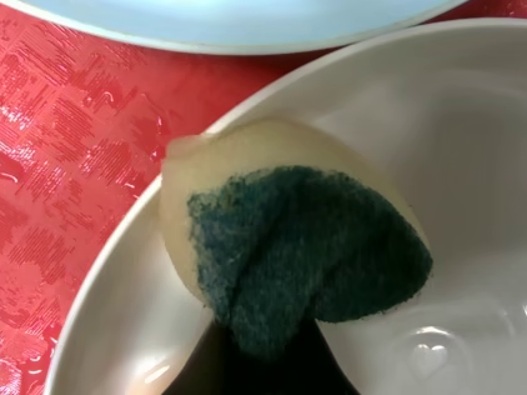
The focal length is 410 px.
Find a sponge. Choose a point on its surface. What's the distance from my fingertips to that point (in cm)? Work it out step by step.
Where the fingertips would meet: at (261, 314), depth ≈ 9.5 cm
Sponge: at (294, 236), depth ≈ 7.1 cm
Ahead = object depth - fingertip depth = 7.1 - 9.5 = -2.4 cm
Right of the fingertips ≈ 0.6 cm
Down from the fingertips ≈ -2.2 cm
Straight-line distance = √(ahead² + right² + down²) = √((-2.4)² + 0.6² + (-2.2)²) = 3.3 cm
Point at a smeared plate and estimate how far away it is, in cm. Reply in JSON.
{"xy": [502, 111], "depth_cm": 9.7}
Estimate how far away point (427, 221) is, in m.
0.102
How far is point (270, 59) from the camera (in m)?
0.092
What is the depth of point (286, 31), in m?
0.086
